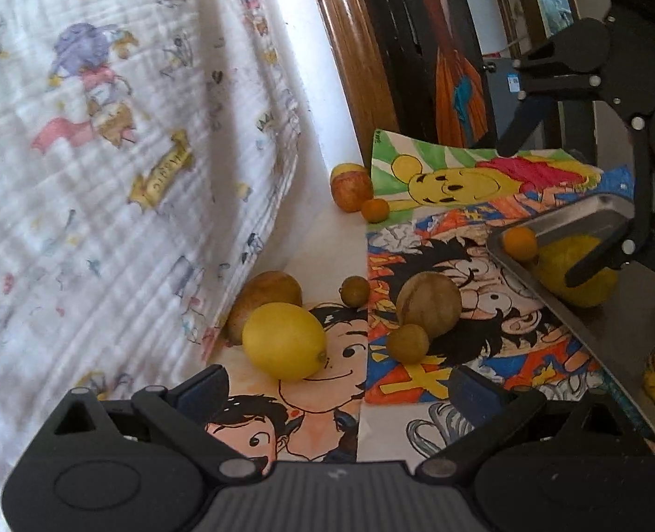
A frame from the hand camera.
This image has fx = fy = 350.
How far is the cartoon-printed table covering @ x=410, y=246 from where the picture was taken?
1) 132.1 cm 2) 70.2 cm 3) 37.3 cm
3
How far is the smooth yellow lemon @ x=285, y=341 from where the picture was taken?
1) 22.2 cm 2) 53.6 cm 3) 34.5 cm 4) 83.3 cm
1
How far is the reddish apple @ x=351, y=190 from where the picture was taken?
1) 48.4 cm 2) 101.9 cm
1
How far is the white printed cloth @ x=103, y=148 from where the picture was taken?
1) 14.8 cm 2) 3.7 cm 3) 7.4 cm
1
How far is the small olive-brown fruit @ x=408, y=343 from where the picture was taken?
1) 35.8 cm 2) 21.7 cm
2
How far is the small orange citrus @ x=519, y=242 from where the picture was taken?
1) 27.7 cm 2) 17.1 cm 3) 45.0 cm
1
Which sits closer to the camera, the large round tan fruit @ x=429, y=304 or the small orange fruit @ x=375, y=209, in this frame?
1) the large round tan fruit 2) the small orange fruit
1
